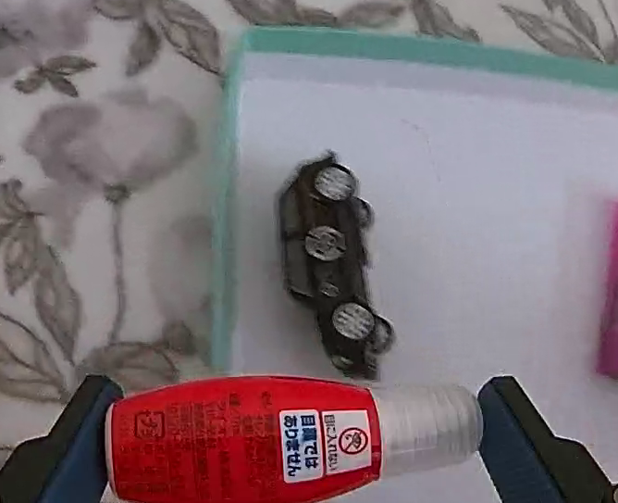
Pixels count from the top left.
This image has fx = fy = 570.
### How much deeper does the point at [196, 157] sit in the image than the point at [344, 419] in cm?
11.5

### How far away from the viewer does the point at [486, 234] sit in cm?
21.5

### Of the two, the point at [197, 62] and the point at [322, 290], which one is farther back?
point at [197, 62]

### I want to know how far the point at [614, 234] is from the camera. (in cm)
21.9

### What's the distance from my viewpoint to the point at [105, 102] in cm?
21.8

